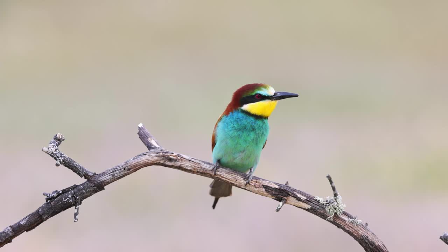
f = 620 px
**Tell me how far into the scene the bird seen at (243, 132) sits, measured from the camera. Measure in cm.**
73.3

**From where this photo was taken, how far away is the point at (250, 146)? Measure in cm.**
73.6

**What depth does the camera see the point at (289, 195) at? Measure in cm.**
65.6

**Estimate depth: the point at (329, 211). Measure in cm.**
64.6

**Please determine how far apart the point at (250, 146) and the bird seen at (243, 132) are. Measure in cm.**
1.9

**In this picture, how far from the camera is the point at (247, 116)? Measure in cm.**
73.7

